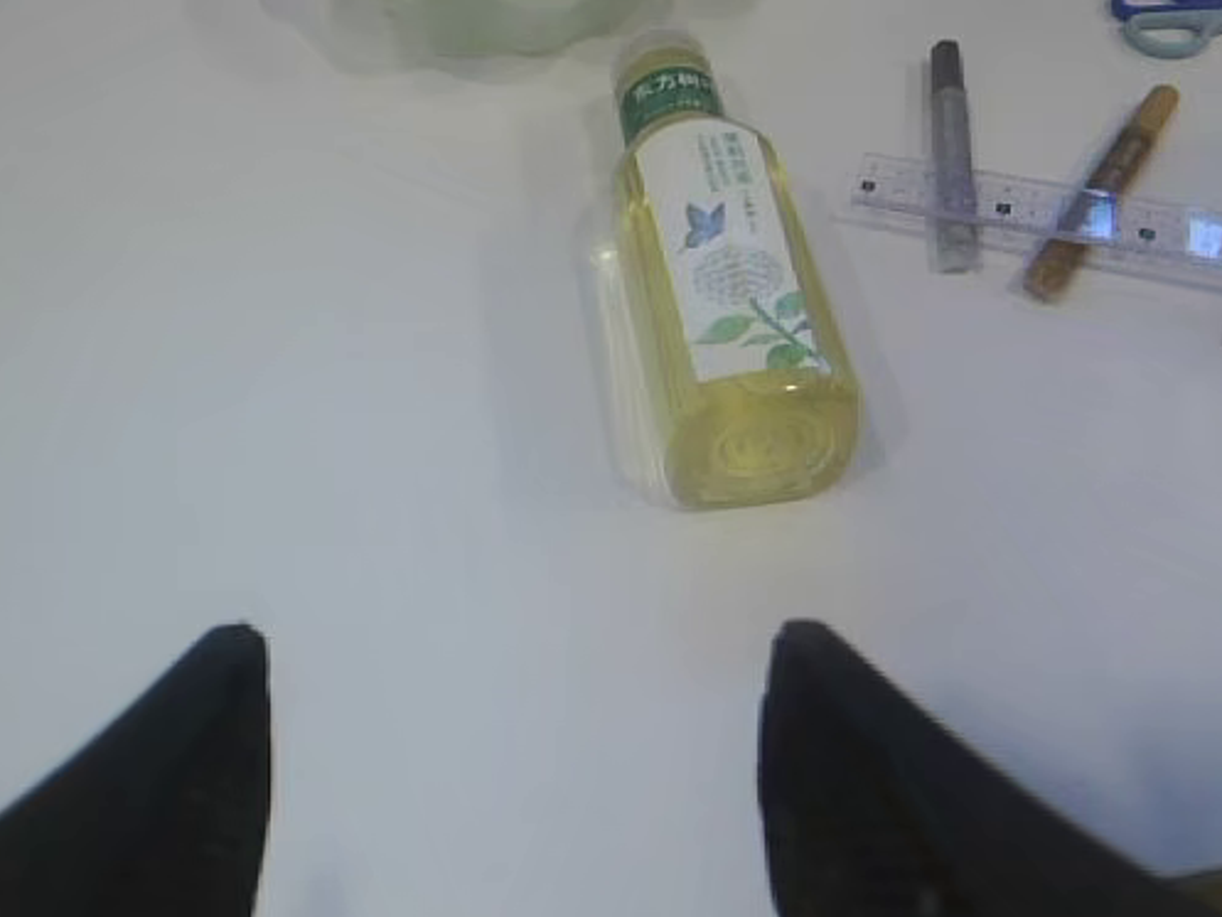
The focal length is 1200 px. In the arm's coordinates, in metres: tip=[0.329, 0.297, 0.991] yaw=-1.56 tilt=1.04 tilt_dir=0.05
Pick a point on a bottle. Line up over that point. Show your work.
Bottle: at (751, 384)
Going straight down, the gripper lands: below the image
Offset right in the image: about 0.064 m
Offset up in the image: about 0.179 m
Image right, in the arm's axes = (cos(yaw), sin(yaw)) = (cos(-1.56), sin(-1.56)) = (0.011, -1.000)
Image up, in the arm's axes = (-sin(yaw), cos(yaw)) = (1.000, 0.011)
Move = offset right * image right + offset up * image up = 0.064 * (0.011, -1.000) + 0.179 * (1.000, 0.011) = (0.180, -0.062) m
New position = tip + move = (0.329, 0.297) + (0.180, -0.062) = (0.509, 0.235) m
Distance to move = sqrt(0.180^2 + (-0.062)^2) = 0.190 m
Lined up before moving (within 0.02 m)? 0.190 >= 0.02, so no
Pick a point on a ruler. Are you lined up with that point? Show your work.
Ruler: at (1161, 242)
Going straight down, the gripper lands: below the image
Offset right in the image: about 0.232 m
Offset up in the image: about 0.279 m
Image right, in the arm's axes = (cos(yaw), sin(yaw)) = (cos(-1.56), sin(-1.56)) = (0.011, -1.000)
Image up, in the arm's axes = (-sin(yaw), cos(yaw)) = (1.000, 0.011)
Move = offset right * image right + offset up * image up = 0.232 * (0.011, -1.000) + 0.279 * (1.000, 0.011) = (0.282, -0.229) m
New position = tip + move = (0.329, 0.297) + (0.282, -0.229) = (0.611, 0.068) m
Distance to move = sqrt(0.282^2 + (-0.229)^2) = 0.363 m
Lined up (within 0.02 m)? 0.363 >= 0.02, so no
